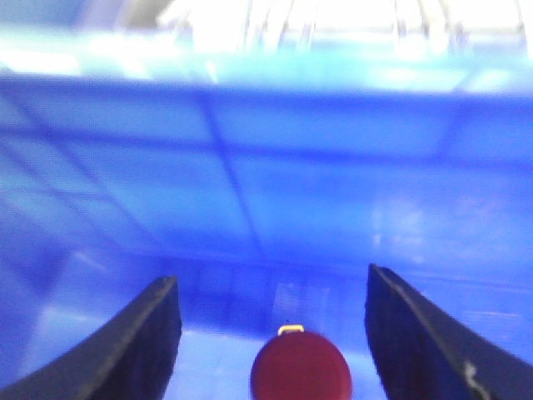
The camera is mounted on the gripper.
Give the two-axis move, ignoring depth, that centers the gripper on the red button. Right: 1.1 cm; down: 5.5 cm
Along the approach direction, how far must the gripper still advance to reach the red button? 3.5 cm
